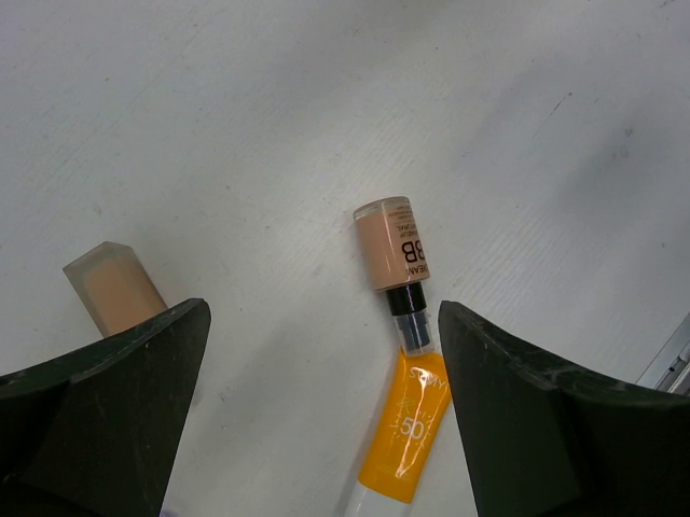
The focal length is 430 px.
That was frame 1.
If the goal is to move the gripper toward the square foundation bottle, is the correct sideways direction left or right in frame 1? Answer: left
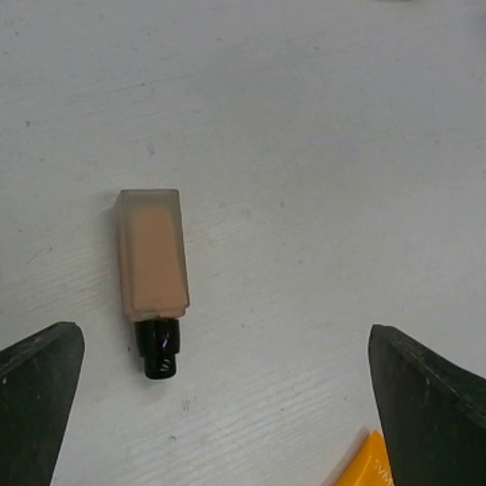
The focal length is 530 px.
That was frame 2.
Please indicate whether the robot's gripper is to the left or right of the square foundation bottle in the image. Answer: right
